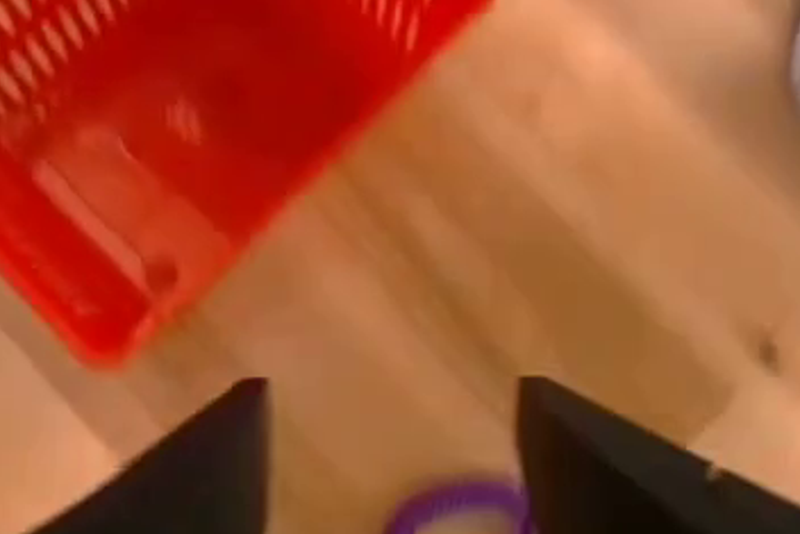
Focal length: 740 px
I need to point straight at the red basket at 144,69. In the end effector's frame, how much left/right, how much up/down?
7.7 cm left, 3.3 cm up
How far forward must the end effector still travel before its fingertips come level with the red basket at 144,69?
~16.6 cm
